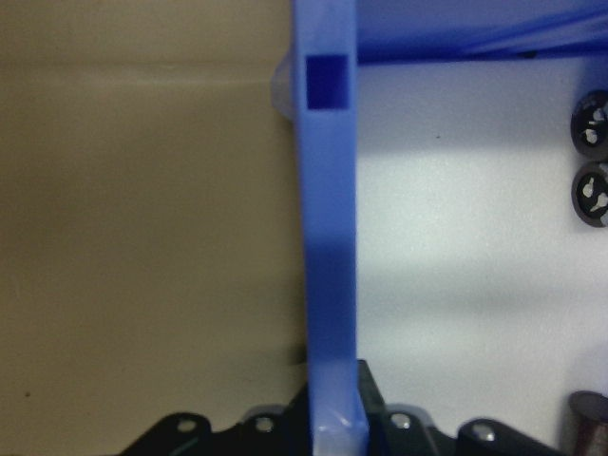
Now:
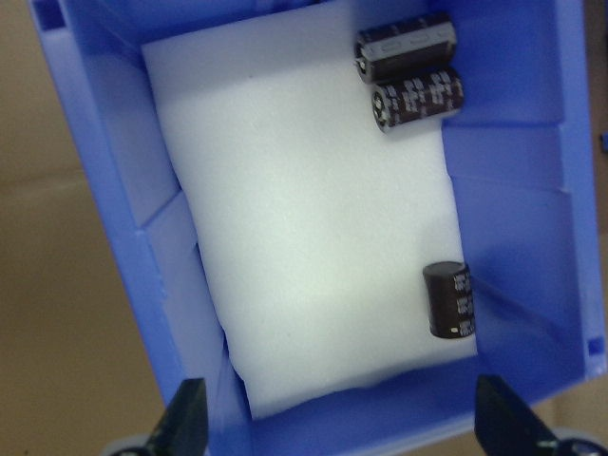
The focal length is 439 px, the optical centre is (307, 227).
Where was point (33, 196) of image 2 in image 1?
[119, 90]
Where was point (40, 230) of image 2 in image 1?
[116, 136]
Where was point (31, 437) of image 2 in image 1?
[40, 381]
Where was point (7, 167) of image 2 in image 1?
[95, 44]
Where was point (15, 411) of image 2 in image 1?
[29, 347]
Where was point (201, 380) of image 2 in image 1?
on the gripper
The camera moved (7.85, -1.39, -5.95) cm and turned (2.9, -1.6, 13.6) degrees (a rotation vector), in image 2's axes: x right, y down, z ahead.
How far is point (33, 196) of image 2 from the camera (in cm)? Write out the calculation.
Match in image 1: (119, 90)
Lens distortion: small
With the camera's turn undone = (119, 90) rotated by (-2.9, 1.6, -13.6) degrees = (112, 160)
Shift in x = 112 - 33 = 79 px
Pixels from centre = 112 - 307 = -195 px
Depth = (focal length × move right - pixels from centre × move ahead) / shift = (439 × 7.85 - (-195) × (-5.95)) / 79 = (3446.15 - 1160.25) / 79 = 2285.9 / 79 = 28.9 cm
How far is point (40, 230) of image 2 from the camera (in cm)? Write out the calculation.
Match in image 1: (116, 136)
Lens distortion: small
With the camera's turn undone = (116, 136) rotated by (-2.9, 1.6, -13.6) degrees = (118, 205)
Shift in x = 118 - 40 = 78 px
Pixels from centre = 118 - 307 = -189 px
Depth = (focal length × move right - pixels from centre × move ahead) / shift = (439 × 7.85 - (-189) × (-5.95)) / 78 = (3446.15 - 1124.55) / 78 = 2321.6 / 78 = 29.8 cm
